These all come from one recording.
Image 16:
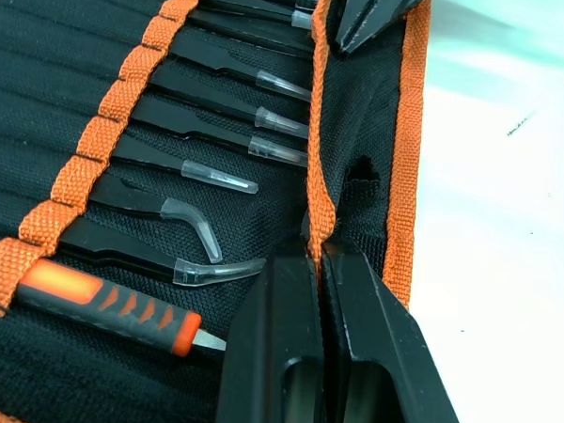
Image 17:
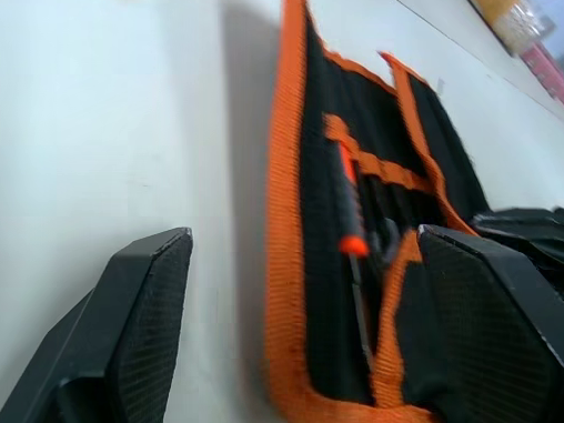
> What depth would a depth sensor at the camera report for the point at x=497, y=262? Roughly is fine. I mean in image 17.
about 73 mm
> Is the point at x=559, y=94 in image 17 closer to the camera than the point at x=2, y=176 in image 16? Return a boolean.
false
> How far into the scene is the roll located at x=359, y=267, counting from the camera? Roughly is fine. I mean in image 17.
about 117 mm
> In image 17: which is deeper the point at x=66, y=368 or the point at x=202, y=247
the point at x=202, y=247
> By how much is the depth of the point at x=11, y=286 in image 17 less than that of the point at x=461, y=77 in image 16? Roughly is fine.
64 mm
